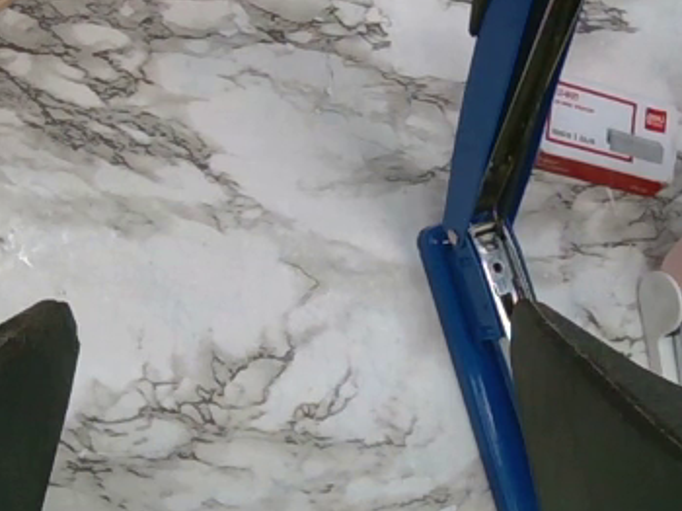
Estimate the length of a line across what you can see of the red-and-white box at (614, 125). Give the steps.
Actual size ≈ 4.0 cm
Opposite edges: (600, 183), (623, 92)
Size in pixels = sqrt((623 - 600)^2 + (183 - 92)^2) = 94 px
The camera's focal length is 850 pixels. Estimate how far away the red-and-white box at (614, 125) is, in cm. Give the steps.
Distance from the camera = focal length * actual size / size in pixels = 850 * 4.0 / 94 = 36.2 cm
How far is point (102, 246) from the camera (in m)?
0.30
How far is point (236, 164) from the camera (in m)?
0.32
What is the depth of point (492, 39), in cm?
26.1
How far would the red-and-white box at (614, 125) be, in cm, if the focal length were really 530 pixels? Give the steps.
Distance from the camera = focal length * actual size / size in pixels = 530 * 4.0 / 94 = 22.6 cm
